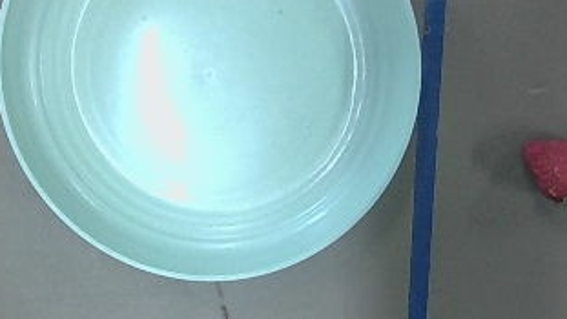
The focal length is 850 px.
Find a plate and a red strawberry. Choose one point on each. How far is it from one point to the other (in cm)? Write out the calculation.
Plate: pixel (206, 50), depth ≈ 41.0 cm
Red strawberry: pixel (562, 164), depth ≈ 39.3 cm
Offset across the image ≈ 17.4 cm
Depth offset = 41.0 - 39.3 = 1.7 cm
Total distance = √(offset across the image² + depth offset²) = √(17.4² + 1.7²) = 17.5 cm
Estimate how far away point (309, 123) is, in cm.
41.6
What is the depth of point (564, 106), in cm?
41.0
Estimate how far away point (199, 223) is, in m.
0.432
